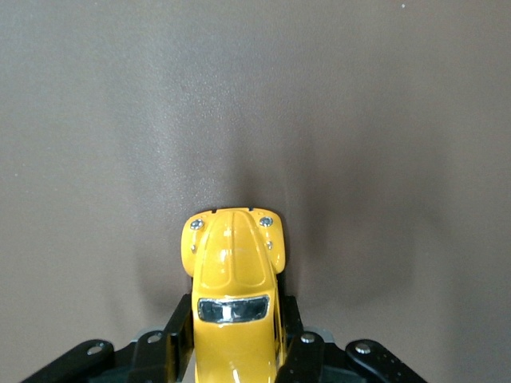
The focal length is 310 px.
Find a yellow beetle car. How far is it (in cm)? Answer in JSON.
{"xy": [233, 254], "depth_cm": 12.7}
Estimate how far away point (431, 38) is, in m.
0.140
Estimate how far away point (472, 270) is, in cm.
15.6
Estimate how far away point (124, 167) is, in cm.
14.7
